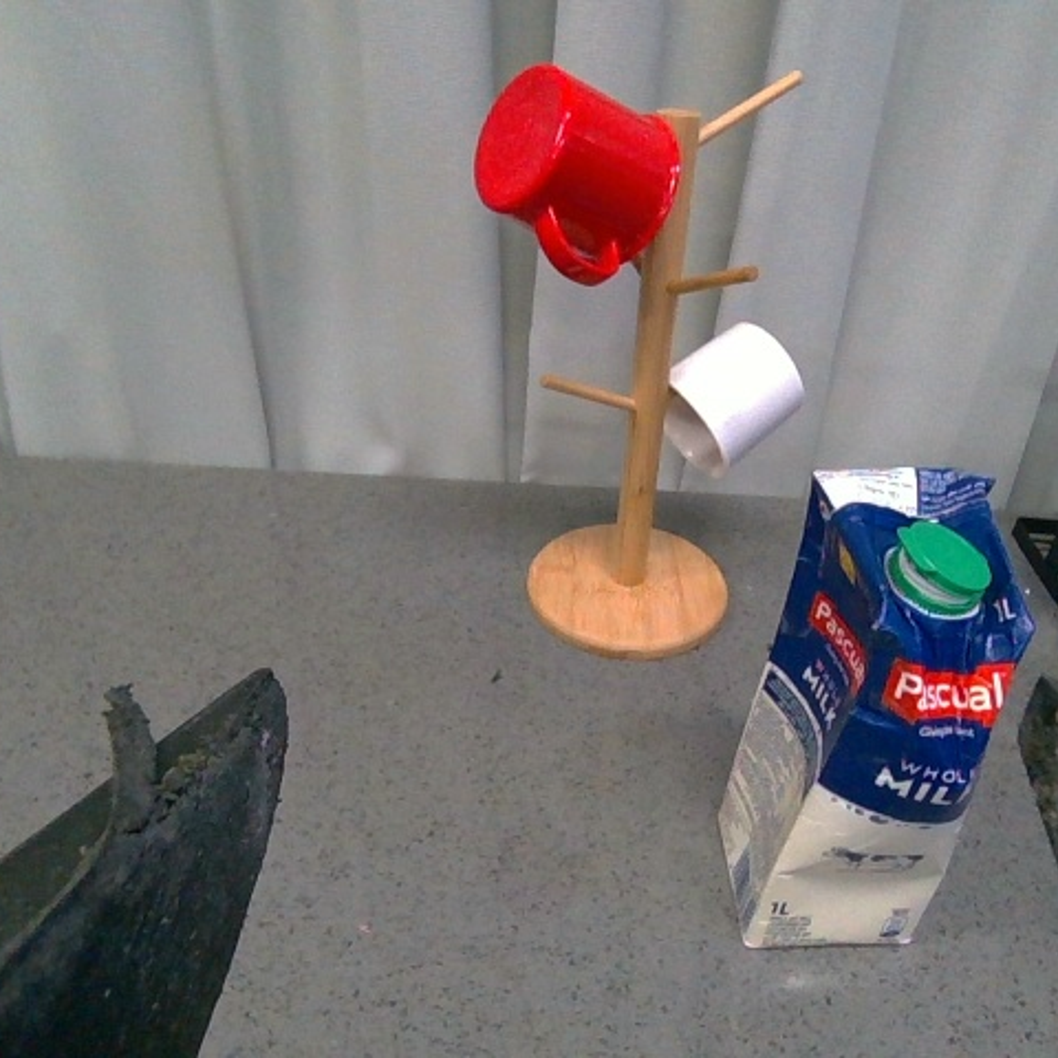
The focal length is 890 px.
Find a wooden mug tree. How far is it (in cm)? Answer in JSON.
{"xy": [622, 589], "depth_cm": 57.0}
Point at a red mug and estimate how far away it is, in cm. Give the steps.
Position in the image: (583, 166)
Endpoints: (480, 130), (662, 220)
Size in pixels = √((662 - 480)² + (220 - 130)²) = 203 px
True size ≈ 9.4 cm
Distance = focal length × true size / size in pixels = 890 × 9.4 / 203 = 41.2 cm
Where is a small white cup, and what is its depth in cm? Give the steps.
Position in the image: (735, 386)
Endpoints: (672, 443), (781, 347)
Size in pixels = √((781 - 672)² + (443 - 347)²) = 145 px
True size ≈ 8.5 cm
Distance = focal length × true size / size in pixels = 890 × 8.5 / 145 = 52.2 cm
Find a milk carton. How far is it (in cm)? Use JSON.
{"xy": [907, 622], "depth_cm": 27.5}
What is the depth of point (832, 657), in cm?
32.0
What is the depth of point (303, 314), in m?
0.636
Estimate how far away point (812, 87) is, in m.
0.531
